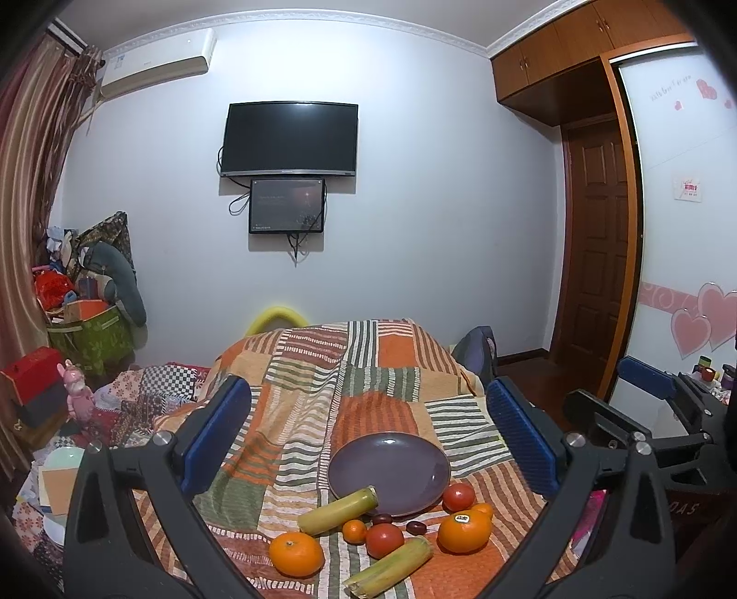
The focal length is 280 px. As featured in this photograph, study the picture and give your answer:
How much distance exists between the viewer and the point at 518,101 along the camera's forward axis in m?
1.447

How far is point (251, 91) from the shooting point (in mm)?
1199

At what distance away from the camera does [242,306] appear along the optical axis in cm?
146.1

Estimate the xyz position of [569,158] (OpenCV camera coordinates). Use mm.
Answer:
(1597, -1102, 1639)

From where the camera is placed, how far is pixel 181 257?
130.9 centimetres

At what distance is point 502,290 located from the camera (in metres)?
1.869

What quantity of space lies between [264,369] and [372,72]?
1.711 meters

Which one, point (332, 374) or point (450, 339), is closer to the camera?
point (332, 374)

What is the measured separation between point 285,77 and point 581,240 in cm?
230.1

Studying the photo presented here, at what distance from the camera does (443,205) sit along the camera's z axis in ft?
5.325

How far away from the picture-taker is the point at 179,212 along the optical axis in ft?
4.116

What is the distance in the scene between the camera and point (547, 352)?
81.42 inches

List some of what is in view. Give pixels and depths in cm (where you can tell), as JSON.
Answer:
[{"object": "striped patchwork cloth", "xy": [369, 369], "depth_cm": 73.9}, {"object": "purple plate", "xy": [389, 475], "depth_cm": 39.2}, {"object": "small screen", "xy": [287, 206], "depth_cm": 134.1}, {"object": "TV", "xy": [290, 138], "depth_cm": 127.4}, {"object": "green box", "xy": [88, 337]}]

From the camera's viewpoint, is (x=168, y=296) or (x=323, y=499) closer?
(x=323, y=499)

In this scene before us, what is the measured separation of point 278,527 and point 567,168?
8.440 ft

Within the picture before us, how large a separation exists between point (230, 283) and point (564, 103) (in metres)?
2.473

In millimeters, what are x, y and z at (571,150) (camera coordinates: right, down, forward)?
(1609, -1159, 1596)

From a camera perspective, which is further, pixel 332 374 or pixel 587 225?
pixel 587 225
